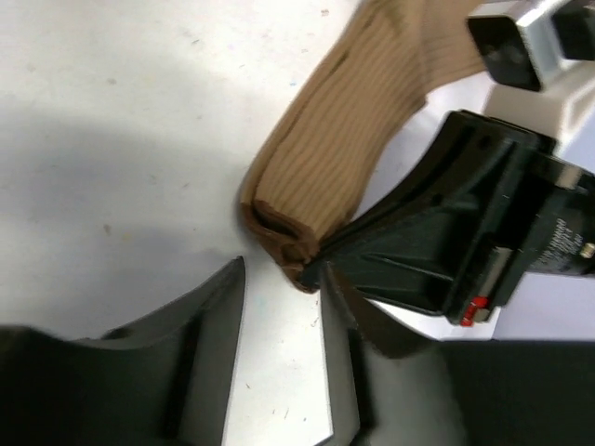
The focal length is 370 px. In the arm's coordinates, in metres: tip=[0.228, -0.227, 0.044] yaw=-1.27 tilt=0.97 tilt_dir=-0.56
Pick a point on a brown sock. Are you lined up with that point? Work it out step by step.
Brown sock: at (402, 48)
Spot straight below the gripper: (227, 246)
Offset right in the image ≈ 0.117 m
Offset up in the image ≈ 0.097 m
Image right, in the arm's axes = (cos(yaw), sin(yaw)) = (cos(-1.27), sin(-1.27)) = (0.296, -0.955)
Image up, in the arm's axes = (-sin(yaw), cos(yaw)) = (0.955, 0.296)
Move = offset right * image right + offset up * image up = 0.117 * (0.296, -0.955) + 0.097 * (0.955, 0.296) = (0.127, -0.083) m
New position = tip + move = (0.228, -0.227) + (0.127, -0.083) = (0.355, -0.310) m
Length of the move = sqrt(0.127^2 + (-0.083)^2) = 0.152 m
Lined up (within 0.02 m)? 0.152 >= 0.02, so no
